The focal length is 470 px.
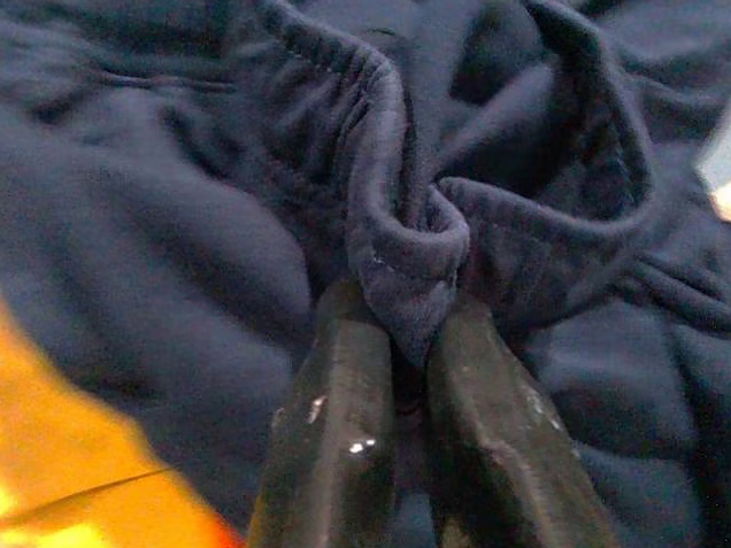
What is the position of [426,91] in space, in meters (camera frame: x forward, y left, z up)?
(0.083, -0.011, 0.032)

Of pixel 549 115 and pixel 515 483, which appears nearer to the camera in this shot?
pixel 515 483

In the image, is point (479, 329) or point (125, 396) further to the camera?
point (125, 396)

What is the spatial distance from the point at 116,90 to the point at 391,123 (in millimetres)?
82

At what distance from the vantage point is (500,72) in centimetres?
10.1

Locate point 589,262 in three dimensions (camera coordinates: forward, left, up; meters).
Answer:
(0.092, -0.044, 0.002)

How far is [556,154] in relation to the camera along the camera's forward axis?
10.6 cm

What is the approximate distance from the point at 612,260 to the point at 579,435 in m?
0.04

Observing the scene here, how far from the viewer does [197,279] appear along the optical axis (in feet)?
0.31

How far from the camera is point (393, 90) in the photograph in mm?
76

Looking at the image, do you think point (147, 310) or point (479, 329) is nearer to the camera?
point (479, 329)

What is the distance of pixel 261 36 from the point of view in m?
0.10

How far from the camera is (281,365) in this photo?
0.09 m

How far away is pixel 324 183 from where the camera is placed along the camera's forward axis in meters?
0.10

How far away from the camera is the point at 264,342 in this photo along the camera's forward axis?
0.306 feet

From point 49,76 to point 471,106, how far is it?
101 mm

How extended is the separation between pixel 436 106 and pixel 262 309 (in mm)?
51

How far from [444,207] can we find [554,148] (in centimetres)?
4.7

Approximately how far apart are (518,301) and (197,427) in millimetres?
68

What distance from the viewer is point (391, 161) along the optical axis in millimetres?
71

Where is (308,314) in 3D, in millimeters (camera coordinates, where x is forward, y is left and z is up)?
(94, 11, -8)
